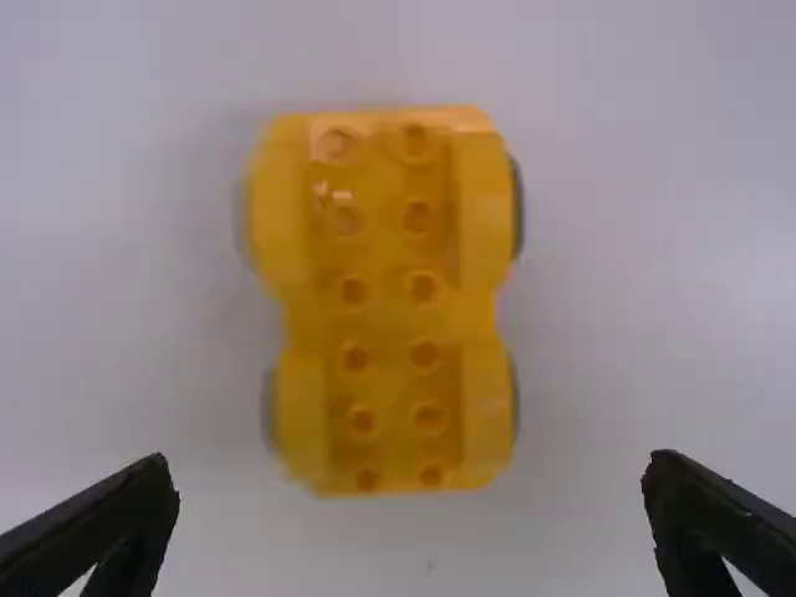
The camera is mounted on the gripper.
Q: How far must you still advance to be level with the studs?
Options: 5 inches | 12 inches | 1 inch | 2 inches
A: 1 inch
Q: For this frame, decide whether the end effector is aligned with the yellow chassis to within 2 inches.
Options: Yes | No
A: Yes
Q: Is the gripper's aim off the studs by no more than 0.9 inches?
Options: No | Yes
A: Yes
